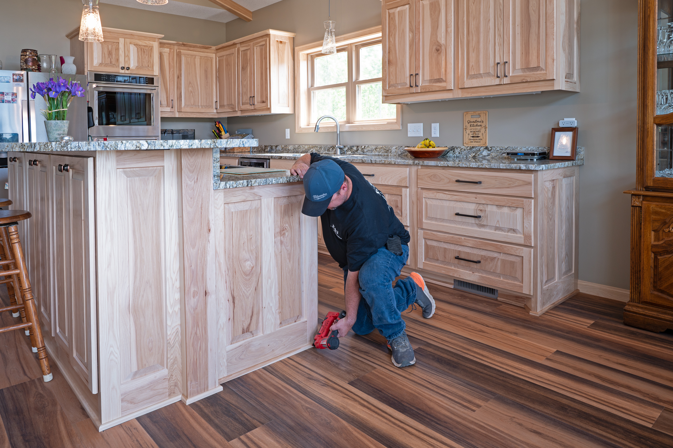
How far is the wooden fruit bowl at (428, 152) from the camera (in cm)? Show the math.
Opposite edges: (404, 149), (447, 149)
True size ≈ 32.5 cm
Size in the image = 447 - 404 = 43 px
Focal length ≈ 480 px
Depth = focal length * true size / size in the image = 480 * 32.5 / 43 = 362.8 cm
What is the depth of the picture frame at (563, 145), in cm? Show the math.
Opposite edges: (563, 127), (563, 160)
True size ≈ 21.5 cm
Size in the image = 160 - 127 = 33 px
Depth = focal length * true size / size in the image = 480 * 21.5 / 33 = 312.7 cm
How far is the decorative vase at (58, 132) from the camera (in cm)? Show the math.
Opposite edges: (43, 121), (69, 121)
True size ≈ 9.6 cm
Size in the image = 69 - 43 = 26 px
Depth = focal length * true size / size in the image = 480 * 9.6 / 26 = 177.2 cm
